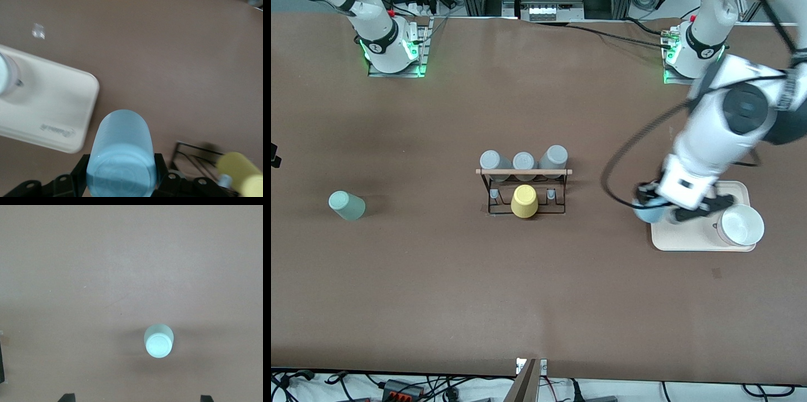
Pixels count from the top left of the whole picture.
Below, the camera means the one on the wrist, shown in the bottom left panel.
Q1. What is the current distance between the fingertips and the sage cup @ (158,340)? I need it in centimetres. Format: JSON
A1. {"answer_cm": 29}

